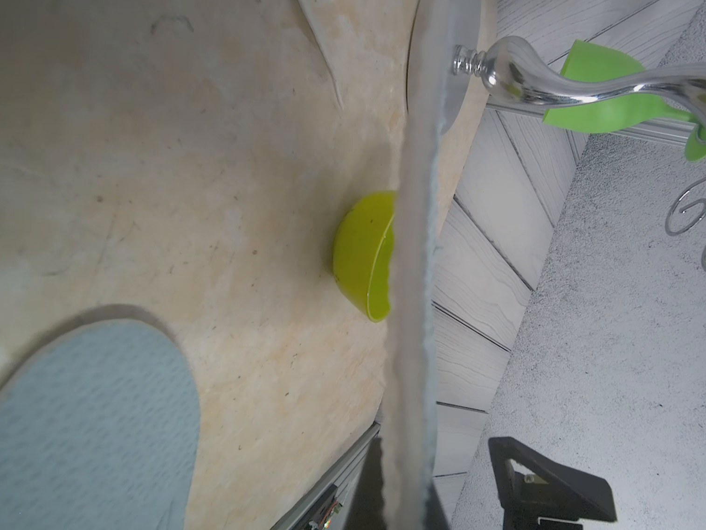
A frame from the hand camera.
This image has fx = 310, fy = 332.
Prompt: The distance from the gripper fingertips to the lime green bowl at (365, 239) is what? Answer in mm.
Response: Estimated at 148 millimetres.

